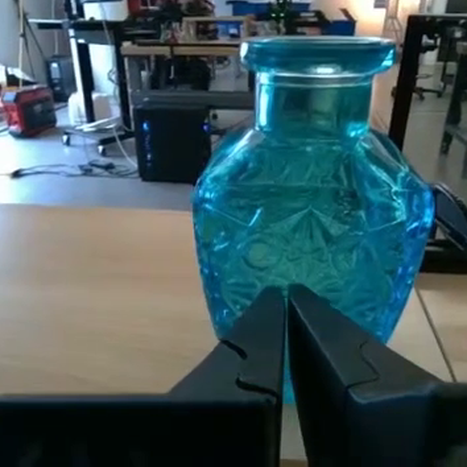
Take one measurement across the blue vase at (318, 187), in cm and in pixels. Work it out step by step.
Physical size ≈ 7.0 cm
Edge pixels: (199, 183), (429, 191)
Apparent size = √((429 - 199)² + (191 - 183)²) = 230 px
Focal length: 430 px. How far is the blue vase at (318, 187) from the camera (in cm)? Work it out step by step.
Depth = focal length × physical size / apparent size = 430 × 7.0 / 230 = 13.1 cm
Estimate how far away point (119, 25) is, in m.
3.193
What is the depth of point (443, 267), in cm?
33.2
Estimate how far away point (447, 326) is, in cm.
27.6
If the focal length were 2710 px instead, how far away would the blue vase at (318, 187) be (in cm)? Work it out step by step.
Depth = focal length × physical size / apparent size = 2710 × 7.0 / 230 = 82.5 cm
